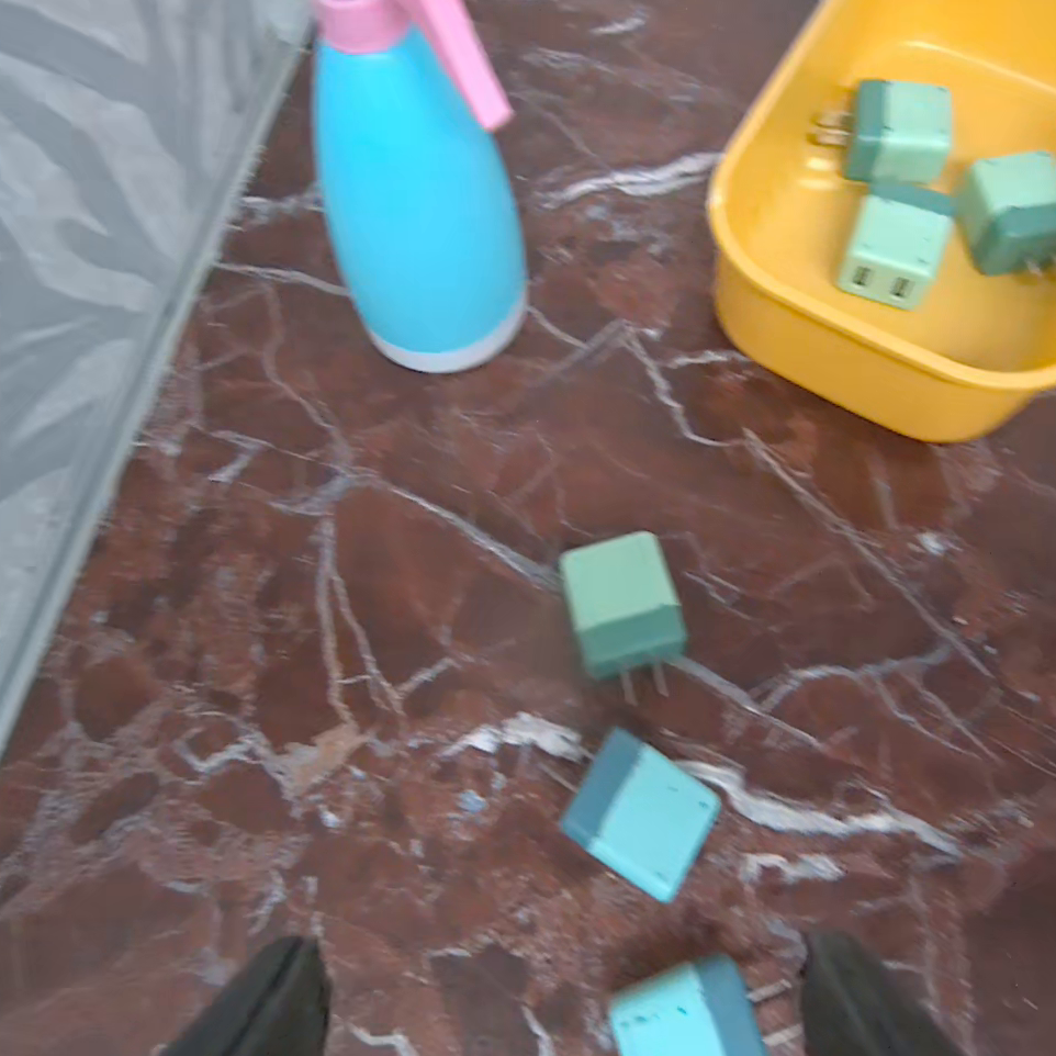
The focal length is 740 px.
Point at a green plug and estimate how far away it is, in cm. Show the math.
Location: (903, 221)
Edge pixels: (854, 228), (940, 259)
Apparent size = √((940 − 854)² + (259 − 228)²) = 91 px
Actual size ≈ 4.0 cm
Depth = focal length × actual size / apparent size = 740 × 4.0 / 91 = 32.5 cm
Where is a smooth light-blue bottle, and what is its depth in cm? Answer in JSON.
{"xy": [420, 212], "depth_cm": 28.2}
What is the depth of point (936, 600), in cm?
30.8
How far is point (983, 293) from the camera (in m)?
0.352
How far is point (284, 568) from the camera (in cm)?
32.8
